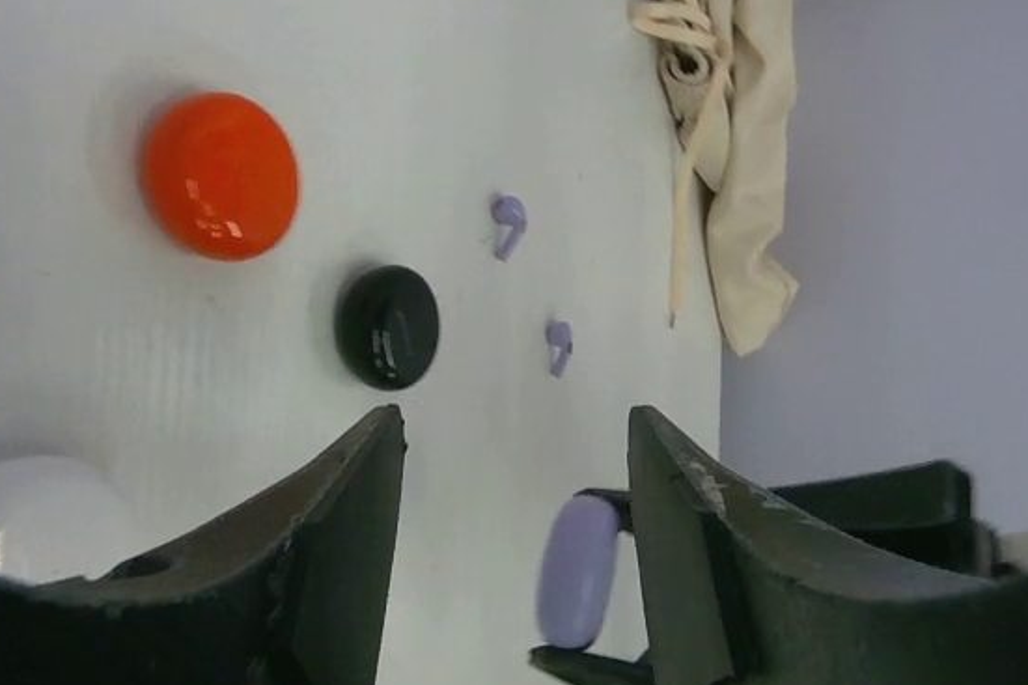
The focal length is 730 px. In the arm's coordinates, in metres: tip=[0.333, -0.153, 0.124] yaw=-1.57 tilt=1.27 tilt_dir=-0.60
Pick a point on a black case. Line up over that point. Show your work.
Black case: at (387, 325)
Going straight down, the gripper lands at: (153, 397)
Gap right in the picture ≈ 0.082 m
Gap up in the picture ≈ 0.021 m
Picture right, in the arm's axes = (cos(yaw), sin(yaw)) = (cos(-1.57), sin(-1.57)) = (0.001, -1.000)
Picture up, in the arm's axes = (-sin(yaw), cos(yaw)) = (1.000, 0.001)
Move = gap right × picture right + gap up × picture up = 0.082 × (0.001, -1.000) + 0.021 × (1.000, 0.001) = (0.021, -0.082) m
Target = tip + move = (0.333, -0.153) + (0.021, -0.082) = (0.354, -0.235) m
Length of the move = √(0.021² + (-0.082)²) = 0.085 m
Lined up before moving (within 0.02 m)? 0.085 ≥ 0.02, so no
